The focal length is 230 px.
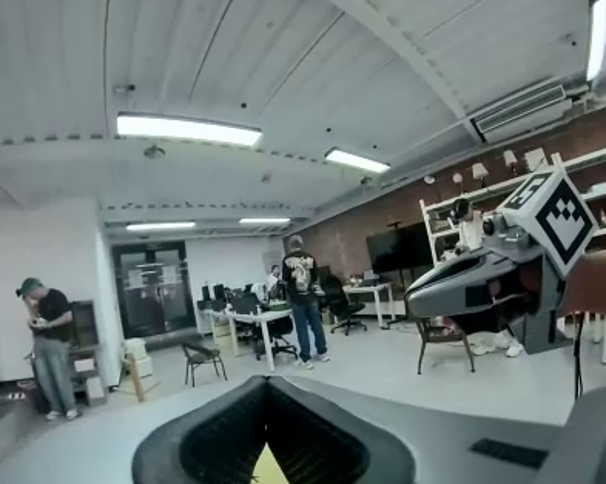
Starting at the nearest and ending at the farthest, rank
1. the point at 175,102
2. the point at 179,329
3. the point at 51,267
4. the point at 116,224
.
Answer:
the point at 175,102 < the point at 51,267 < the point at 116,224 < the point at 179,329

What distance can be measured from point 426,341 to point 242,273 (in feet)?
14.80

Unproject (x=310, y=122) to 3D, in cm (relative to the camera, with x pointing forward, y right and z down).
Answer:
(260.4, 11.8, -139.6)

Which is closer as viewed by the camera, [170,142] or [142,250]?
[170,142]

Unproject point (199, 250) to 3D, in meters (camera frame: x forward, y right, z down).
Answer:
(5.259, -2.495, 0.185)

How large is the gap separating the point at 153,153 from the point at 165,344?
450.4 centimetres

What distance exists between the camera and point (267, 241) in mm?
6403

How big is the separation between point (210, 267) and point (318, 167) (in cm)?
348.3

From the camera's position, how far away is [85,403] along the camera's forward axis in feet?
5.39

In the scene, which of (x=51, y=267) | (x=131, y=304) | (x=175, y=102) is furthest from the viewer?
(x=131, y=304)

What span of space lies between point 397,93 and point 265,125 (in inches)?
58.67

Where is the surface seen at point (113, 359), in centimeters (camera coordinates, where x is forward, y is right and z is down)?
(228.7, -255.5, 161.4)

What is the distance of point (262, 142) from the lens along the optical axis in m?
2.78

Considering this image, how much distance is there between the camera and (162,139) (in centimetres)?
216.4

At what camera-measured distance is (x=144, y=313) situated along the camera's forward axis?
4.42m

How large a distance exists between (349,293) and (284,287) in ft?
7.71

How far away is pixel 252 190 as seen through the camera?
412.7cm

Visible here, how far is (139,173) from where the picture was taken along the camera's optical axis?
101.50 inches

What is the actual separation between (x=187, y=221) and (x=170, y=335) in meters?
2.95

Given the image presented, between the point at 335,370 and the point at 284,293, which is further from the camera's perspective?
the point at 284,293

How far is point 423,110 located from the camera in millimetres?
2674

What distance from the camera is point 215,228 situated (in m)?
5.33

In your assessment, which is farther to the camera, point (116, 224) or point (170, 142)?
point (116, 224)
